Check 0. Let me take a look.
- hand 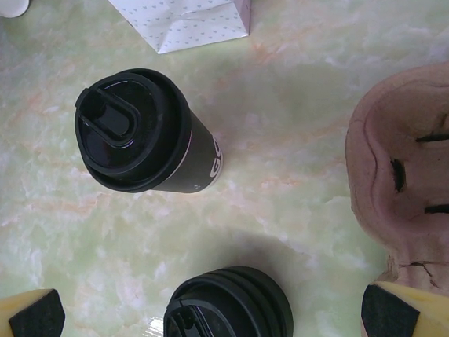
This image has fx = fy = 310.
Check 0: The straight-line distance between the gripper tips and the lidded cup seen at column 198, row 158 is 149 mm.
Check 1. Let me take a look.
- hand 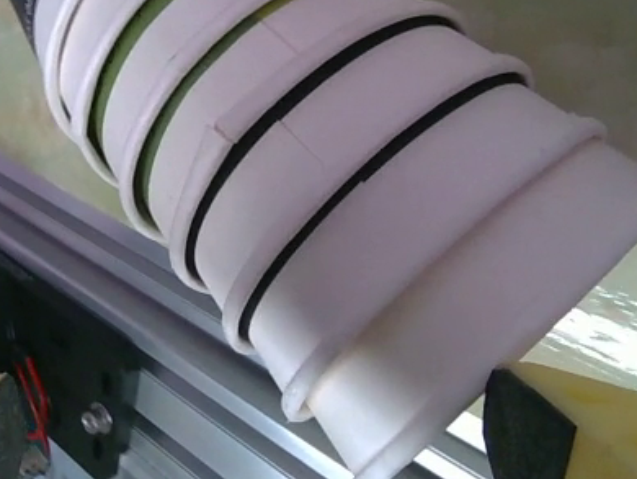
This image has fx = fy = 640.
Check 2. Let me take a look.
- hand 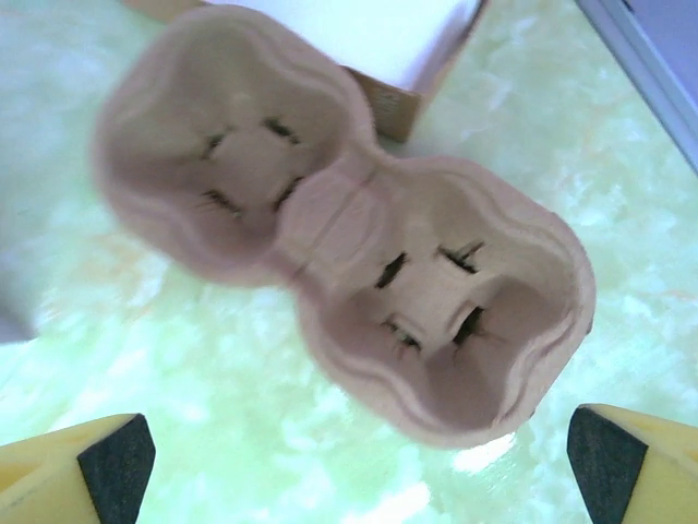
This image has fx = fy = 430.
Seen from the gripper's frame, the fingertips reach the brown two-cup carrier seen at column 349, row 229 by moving 3 mm to the left, 13 mm up and 89 mm forward.
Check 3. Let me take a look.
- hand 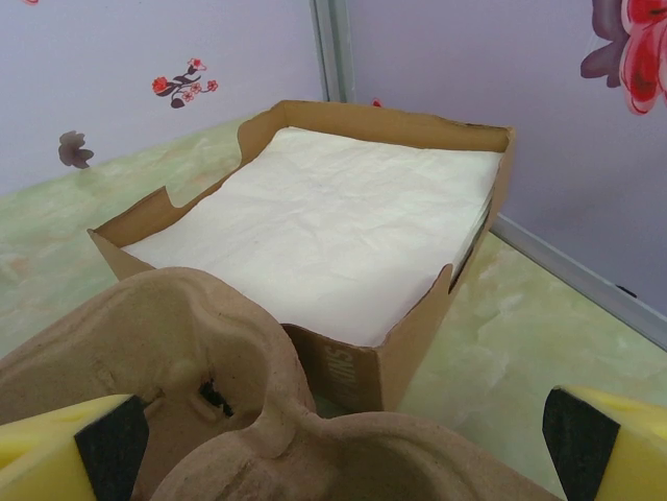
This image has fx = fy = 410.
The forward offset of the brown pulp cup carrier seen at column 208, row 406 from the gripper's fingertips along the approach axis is 54 mm.
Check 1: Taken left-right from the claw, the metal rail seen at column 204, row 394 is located 16 mm to the left.
